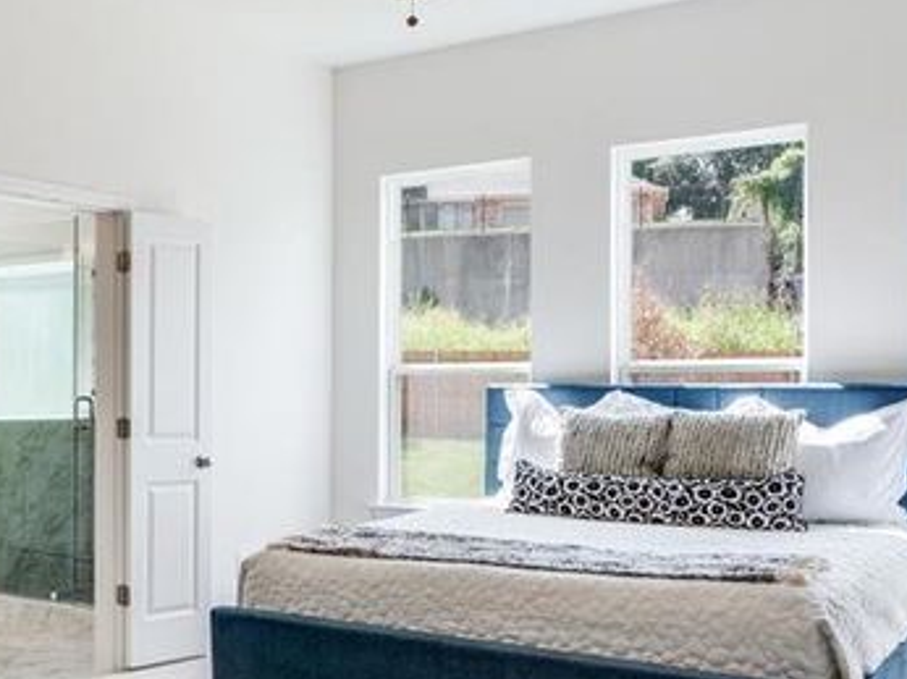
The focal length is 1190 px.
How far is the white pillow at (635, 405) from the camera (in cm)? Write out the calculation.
Edge pixels: (588, 406), (672, 409)
Actual size ≈ 37.2 cm
Apparent size = sqrt((672 - 588)^2 + (409 - 406)^2) = 84 px
Distance from the camera = focal length * actual size / apparent size = 1190 * 37.2 / 84 = 527.0 cm
